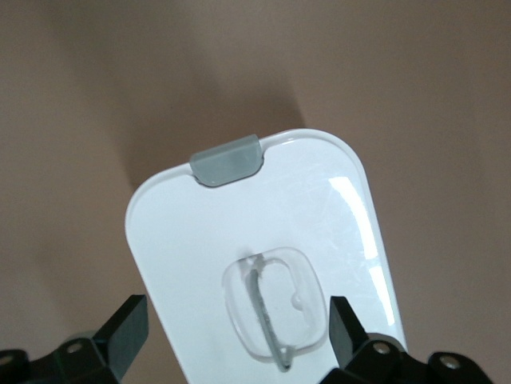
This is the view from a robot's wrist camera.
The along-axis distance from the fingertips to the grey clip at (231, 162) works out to 5in.
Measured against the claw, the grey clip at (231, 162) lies left.
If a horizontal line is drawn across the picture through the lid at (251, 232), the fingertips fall below it.
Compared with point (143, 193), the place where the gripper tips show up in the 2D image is lower.
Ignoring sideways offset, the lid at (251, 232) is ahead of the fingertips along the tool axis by 5in.
